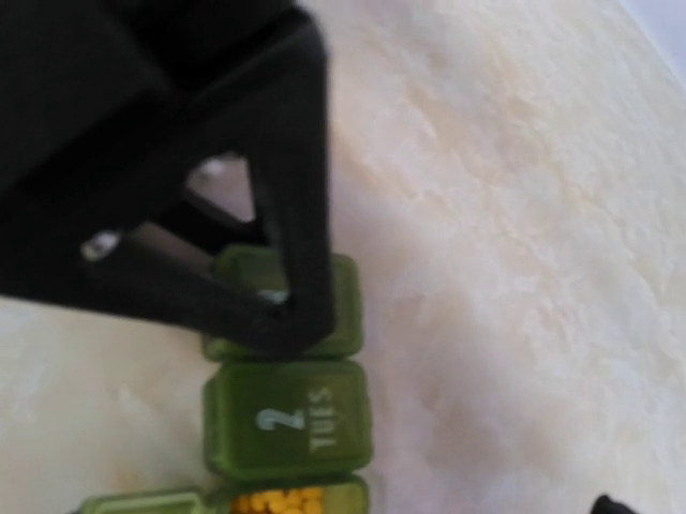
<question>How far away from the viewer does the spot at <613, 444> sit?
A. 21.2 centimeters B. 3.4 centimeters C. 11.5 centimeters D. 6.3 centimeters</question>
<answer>A</answer>
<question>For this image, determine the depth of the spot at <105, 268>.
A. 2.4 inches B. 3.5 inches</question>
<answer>B</answer>
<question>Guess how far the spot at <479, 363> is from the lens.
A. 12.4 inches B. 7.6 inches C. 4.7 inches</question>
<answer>B</answer>
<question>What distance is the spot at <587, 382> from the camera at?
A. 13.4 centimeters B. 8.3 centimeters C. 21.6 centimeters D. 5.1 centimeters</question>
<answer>C</answer>
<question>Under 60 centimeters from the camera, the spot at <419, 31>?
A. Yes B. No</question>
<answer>A</answer>
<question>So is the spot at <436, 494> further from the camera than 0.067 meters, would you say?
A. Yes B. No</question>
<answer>A</answer>
